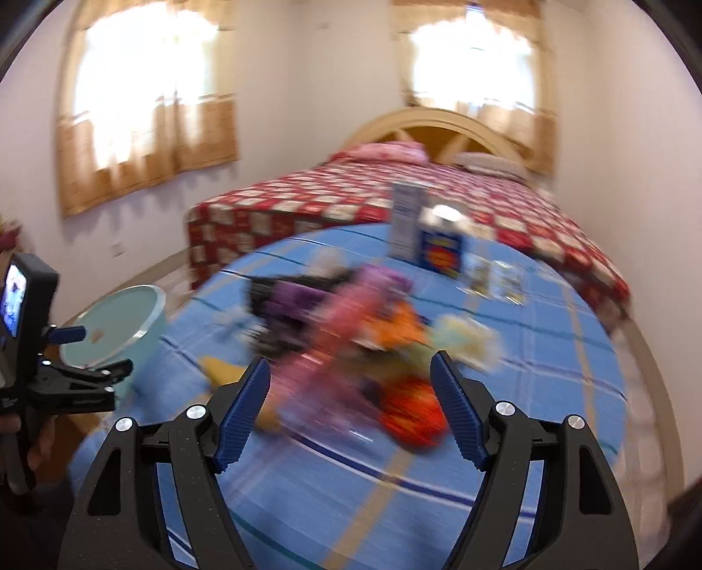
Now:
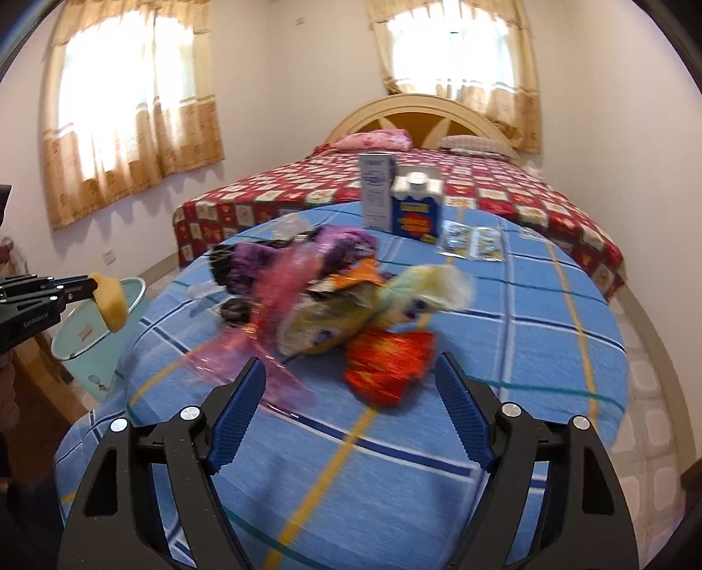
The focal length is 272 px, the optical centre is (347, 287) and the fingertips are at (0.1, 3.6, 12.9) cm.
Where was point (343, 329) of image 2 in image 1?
[380, 376]
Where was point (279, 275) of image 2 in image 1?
[326, 323]
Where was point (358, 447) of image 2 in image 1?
[395, 486]
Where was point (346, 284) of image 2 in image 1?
[391, 339]
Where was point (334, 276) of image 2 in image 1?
[376, 325]
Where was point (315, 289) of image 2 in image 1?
[361, 341]
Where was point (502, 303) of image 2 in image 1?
[519, 347]
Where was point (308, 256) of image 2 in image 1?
[352, 302]
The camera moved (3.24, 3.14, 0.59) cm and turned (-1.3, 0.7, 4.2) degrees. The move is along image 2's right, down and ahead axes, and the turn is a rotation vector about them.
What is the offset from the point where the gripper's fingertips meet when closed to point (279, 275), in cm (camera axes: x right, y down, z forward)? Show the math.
Same point in image 1: (326, 323)
Lens distortion: small
With the camera's turn undone = (326, 323) rotated by (1.3, -0.7, -4.2) degrees = (325, 318)
Disparity in x = 325 - 279 = 46 px
Pixels from centre = 325 - 347 = -22 px
Depth = (focal length × move right - pixels from centre × move ahead) / disparity = (272 × 3.24 - (-22) × 0.59) / 46 = (881.28 - (-12.98)) / 46 = 894.26 / 46 = 19.4 cm
Right of the camera ≈ -5.0 cm
Down from the camera ≈ -0.9 cm
Offset = (right, down, depth) - fingertips = (-5.0, -0.9, 19.4) - (0.1, 3.6, 12.9) = (-5.1, -4.5, 6.5) cm
Between the fingers? no
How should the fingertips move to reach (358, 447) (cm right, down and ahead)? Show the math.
Same point in image 1: (395, 486)
Lens distortion: too large to triangulate
Depth ≈ 13.7 cm
Right of the camera ≈ 0.6 cm
Down from the camera ≈ 9.2 cm
Offset = (right, down, depth) - fingertips = (0.6, 9.2, 13.7) - (0.1, 3.6, 12.9) = (0.5, 5.6, 0.8) cm
Between the fingers? no
